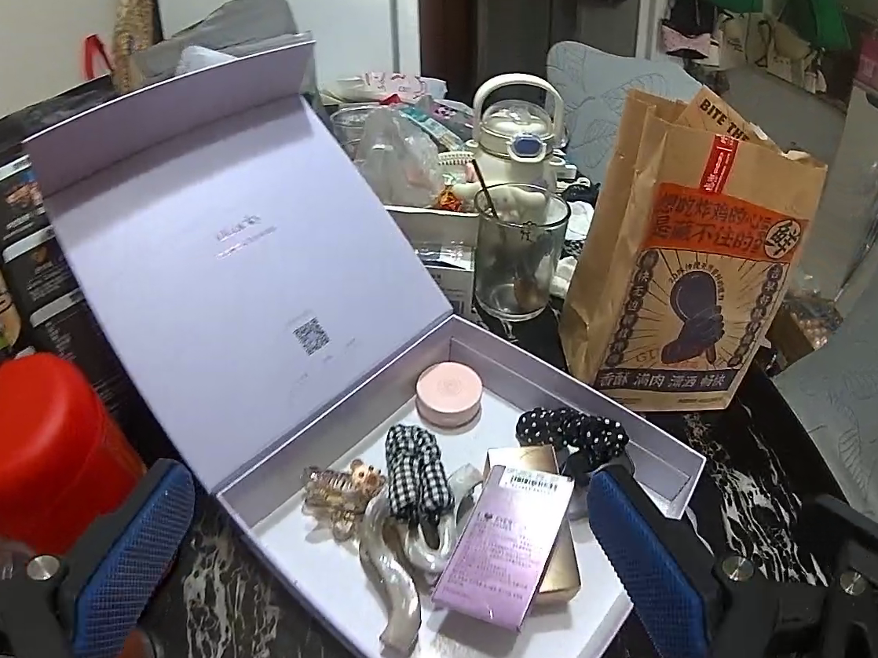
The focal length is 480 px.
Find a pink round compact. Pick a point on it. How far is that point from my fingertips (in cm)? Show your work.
Where the fingertips would meet: at (385, 451), depth: about 13.1 cm
Pink round compact: at (451, 388), depth: about 36.0 cm
Forward = object depth - fingertip depth = 36.0 - 13.1 = 22.9 cm
Right of the fingertips: about 4.9 cm
Down from the fingertips: about 1.2 cm
Distance = sqrt(forward^2 + right^2 + down^2) = sqrt(22.9^2 + 4.9^2 + 1.2^2) = 23.4 cm
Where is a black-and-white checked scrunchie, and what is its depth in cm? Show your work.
Pixel: (416, 469)
Opposite edges: (388, 476), (443, 466)
Apparent size = sqrt((443 - 388)^2 + (476 - 466)^2) = 56 px
Actual size: about 3.4 cm
Distance from the camera = focal length * actual size / apparent size = 480 * 3.4 / 56 = 29.1 cm
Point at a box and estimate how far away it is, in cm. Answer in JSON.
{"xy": [272, 313], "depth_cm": 30.5}
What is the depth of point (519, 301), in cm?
43.7
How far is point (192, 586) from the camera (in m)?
0.267
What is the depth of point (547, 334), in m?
0.435
